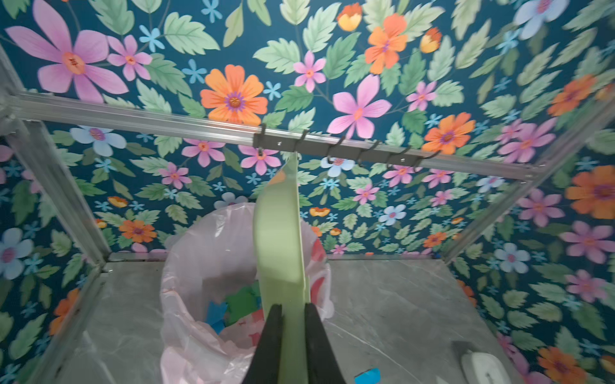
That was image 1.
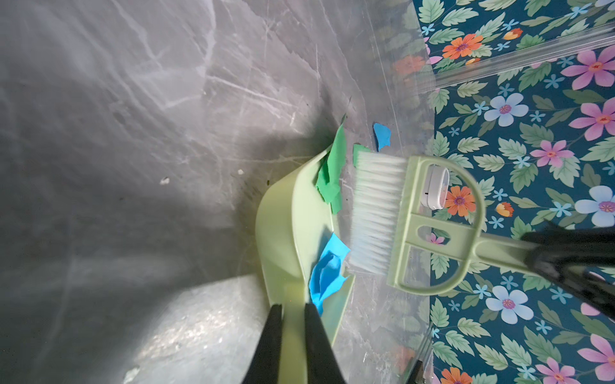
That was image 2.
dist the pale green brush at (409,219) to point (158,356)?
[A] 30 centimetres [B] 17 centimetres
B
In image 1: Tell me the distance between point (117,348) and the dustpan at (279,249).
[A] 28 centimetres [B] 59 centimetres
B
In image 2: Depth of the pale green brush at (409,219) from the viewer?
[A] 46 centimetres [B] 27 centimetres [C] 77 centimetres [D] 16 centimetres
D
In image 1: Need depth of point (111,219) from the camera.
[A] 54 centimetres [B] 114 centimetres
A
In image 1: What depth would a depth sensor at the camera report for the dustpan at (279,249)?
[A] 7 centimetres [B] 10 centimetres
B
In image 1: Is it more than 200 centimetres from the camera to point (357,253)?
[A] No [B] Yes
A
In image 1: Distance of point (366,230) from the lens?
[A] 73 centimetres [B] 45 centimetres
A
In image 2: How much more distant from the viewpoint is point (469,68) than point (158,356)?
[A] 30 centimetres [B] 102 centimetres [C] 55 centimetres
C
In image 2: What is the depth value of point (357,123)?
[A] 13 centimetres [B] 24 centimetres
B
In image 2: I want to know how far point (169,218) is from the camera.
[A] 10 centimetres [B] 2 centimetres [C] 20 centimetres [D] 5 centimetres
A
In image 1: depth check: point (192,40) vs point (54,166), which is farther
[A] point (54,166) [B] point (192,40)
A
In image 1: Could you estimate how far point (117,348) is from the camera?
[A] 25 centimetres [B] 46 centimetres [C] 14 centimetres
B
